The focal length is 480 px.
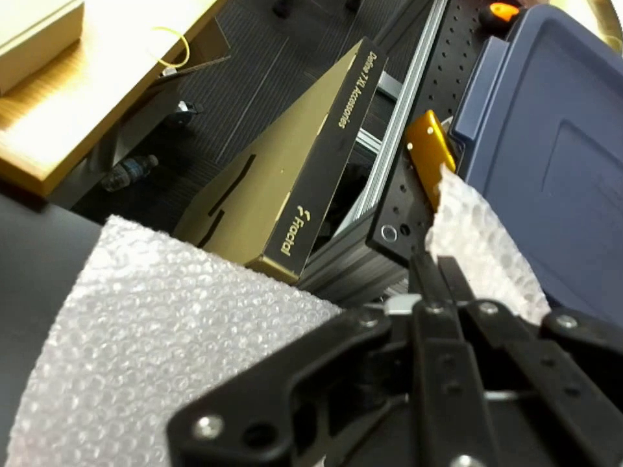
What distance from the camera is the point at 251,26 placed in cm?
155.9

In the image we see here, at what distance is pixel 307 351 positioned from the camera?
10.7 centimetres

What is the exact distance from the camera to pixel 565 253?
39.3cm

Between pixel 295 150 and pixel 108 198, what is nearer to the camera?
pixel 295 150

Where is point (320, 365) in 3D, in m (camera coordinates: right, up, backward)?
(0.002, -0.028, -0.102)

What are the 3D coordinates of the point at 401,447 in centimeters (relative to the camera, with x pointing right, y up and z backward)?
(1.6, -3.7, -8.2)

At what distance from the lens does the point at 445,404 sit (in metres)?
0.082

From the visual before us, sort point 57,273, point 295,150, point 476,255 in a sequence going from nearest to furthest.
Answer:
point 476,255 → point 57,273 → point 295,150

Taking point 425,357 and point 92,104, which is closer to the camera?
point 425,357

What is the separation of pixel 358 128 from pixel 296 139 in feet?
0.315

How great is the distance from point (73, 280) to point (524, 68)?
1.308ft

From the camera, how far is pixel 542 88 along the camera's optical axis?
1.364 ft

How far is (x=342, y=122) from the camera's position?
24.97 inches

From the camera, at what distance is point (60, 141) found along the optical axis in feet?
1.204

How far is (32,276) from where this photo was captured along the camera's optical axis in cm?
34.1

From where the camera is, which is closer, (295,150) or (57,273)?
(57,273)

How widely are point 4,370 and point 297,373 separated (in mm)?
289

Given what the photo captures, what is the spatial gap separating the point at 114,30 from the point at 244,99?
40.64 inches

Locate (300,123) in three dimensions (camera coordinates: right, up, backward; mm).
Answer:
(-16, 169, -733)

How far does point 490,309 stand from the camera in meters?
0.123

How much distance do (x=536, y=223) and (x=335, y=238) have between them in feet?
0.591

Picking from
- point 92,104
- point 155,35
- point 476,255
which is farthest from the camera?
point 155,35

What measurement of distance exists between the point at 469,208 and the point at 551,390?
102mm
